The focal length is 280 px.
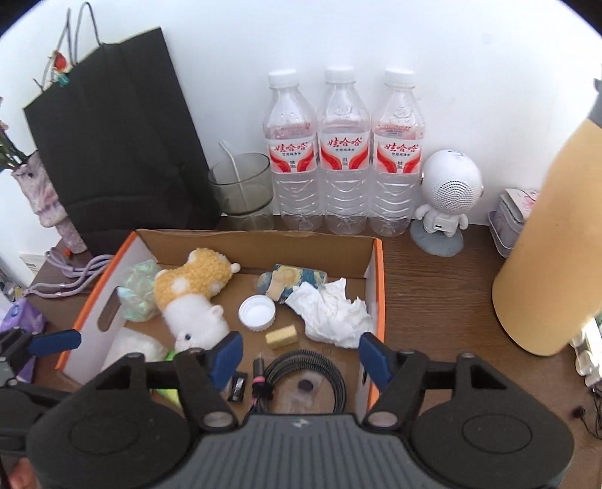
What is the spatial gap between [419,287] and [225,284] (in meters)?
0.236

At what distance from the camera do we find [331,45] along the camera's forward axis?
9.26 inches

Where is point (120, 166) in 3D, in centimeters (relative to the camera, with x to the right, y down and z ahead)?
(-22.0, -12.7, 27.0)

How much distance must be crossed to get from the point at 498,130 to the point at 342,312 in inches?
12.23

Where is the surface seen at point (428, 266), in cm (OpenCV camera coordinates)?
(16.4, -0.6, 33.9)

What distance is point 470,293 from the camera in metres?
0.304

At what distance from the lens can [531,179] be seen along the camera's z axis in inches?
11.70

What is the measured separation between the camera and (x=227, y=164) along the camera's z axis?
0.361 m

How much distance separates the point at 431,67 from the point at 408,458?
350 millimetres

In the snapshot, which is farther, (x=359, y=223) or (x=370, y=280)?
(x=359, y=223)

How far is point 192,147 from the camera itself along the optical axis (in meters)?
0.341

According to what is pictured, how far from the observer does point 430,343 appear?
0.272 m

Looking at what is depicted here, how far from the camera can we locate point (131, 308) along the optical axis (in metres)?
0.292

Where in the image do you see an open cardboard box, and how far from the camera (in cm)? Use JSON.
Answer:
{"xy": [260, 241], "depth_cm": 31.3}

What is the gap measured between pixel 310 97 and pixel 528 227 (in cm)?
28.6

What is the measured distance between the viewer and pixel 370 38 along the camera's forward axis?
220 millimetres

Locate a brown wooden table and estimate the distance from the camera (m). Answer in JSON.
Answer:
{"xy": [444, 286], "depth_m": 0.316}

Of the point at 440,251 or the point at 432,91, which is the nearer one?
the point at 432,91
